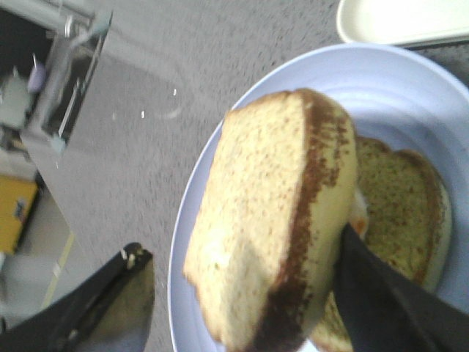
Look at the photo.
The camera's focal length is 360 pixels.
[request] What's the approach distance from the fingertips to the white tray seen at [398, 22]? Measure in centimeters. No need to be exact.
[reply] Looks like 13cm.
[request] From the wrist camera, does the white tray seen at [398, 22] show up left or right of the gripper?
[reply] Pretty sure it's right.
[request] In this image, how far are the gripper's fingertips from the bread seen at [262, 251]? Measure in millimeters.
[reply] roughly 8mm
